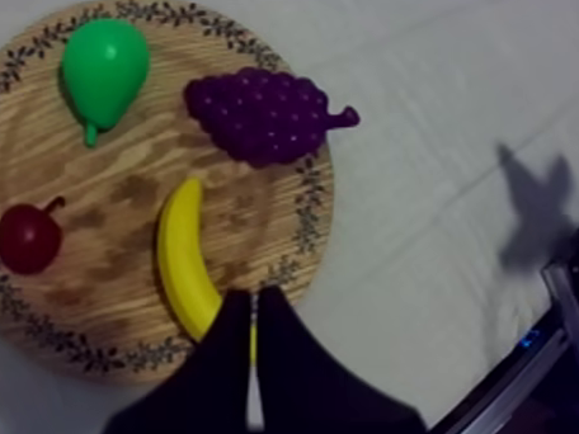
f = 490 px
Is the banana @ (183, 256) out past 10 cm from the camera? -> Yes
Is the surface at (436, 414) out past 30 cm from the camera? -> Yes
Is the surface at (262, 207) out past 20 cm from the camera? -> Yes
